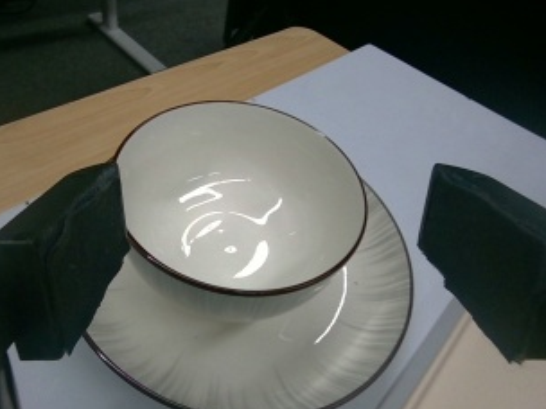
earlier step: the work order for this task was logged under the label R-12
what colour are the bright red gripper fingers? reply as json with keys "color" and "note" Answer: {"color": "dark, nearly black", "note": "the gripper fingers aren't bright red"}
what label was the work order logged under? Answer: it was R-12
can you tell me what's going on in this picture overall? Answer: a shiny pale bowl with a dark rim is sitting on a matching plate, on top of a white surface with light wood next to it. two dark gripper fingers reach in from the left and right, and the background is mostly dark.
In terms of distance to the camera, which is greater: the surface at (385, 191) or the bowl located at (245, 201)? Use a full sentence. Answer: Of the pair the surface at (385, 191) and the bowl located at (245, 201), the one farther out is the surface at (385, 191).
